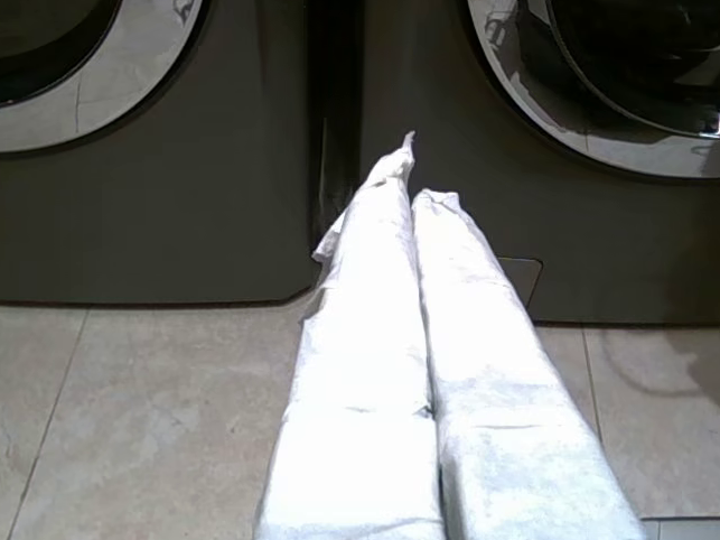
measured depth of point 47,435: 895 millimeters
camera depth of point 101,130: 741 millimeters
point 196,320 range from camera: 999 millimeters
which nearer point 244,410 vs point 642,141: point 642,141
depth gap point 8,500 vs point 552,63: 179 millimeters
